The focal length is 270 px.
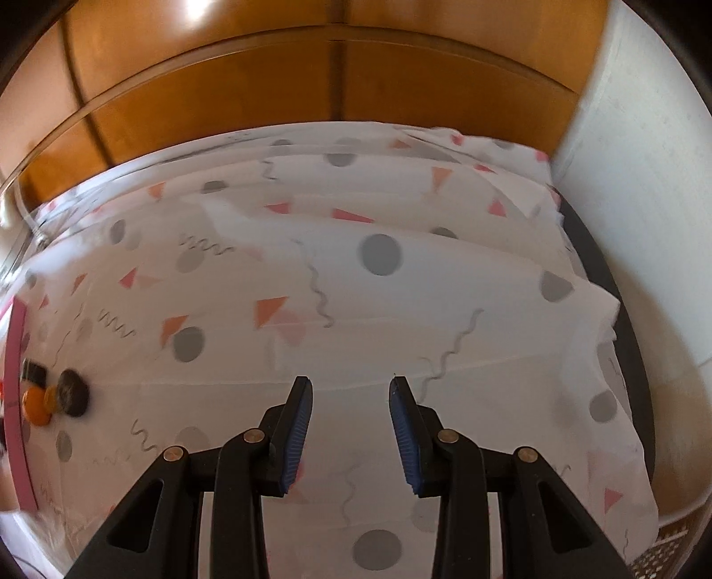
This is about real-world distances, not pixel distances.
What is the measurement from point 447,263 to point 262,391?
15.5cm

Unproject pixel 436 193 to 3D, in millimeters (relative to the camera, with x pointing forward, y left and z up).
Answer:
(252, -88, 120)

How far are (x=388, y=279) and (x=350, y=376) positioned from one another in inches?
2.93

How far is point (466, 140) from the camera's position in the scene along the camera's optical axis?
267mm

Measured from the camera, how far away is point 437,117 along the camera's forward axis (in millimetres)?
299

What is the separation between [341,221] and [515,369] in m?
0.176

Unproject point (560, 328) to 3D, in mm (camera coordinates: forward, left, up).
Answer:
(166, -163, -13)

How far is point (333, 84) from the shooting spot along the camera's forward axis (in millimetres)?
257

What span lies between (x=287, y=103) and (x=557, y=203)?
1.217 feet

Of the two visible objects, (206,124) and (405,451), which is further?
(206,124)

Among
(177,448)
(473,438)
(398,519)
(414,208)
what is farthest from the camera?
(414,208)

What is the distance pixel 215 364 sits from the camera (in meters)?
0.178

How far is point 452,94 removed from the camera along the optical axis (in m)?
0.264

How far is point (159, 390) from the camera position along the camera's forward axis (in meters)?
0.165

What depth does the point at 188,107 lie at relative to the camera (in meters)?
0.245

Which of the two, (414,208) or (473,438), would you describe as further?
(414,208)

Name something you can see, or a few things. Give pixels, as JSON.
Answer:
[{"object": "loose orange", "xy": [36, 402]}, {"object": "white wall", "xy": [645, 178]}]

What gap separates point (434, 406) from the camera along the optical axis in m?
0.170
